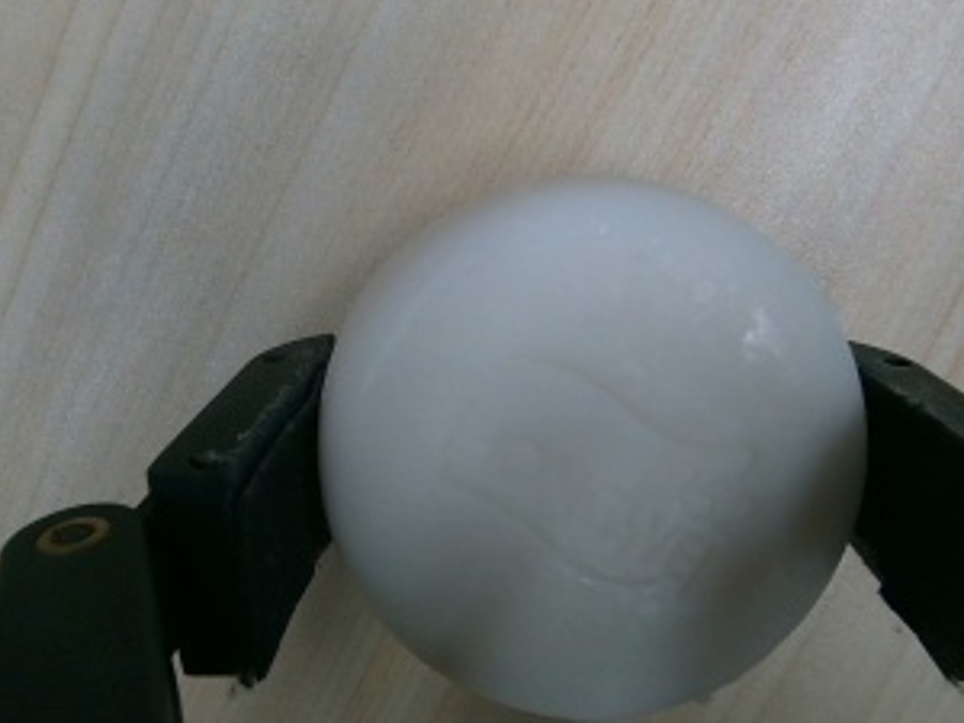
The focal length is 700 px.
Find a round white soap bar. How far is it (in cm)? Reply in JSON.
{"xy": [592, 425], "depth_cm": 7.3}
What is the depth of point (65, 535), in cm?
6.5
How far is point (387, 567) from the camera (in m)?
0.078
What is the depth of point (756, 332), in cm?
7.4
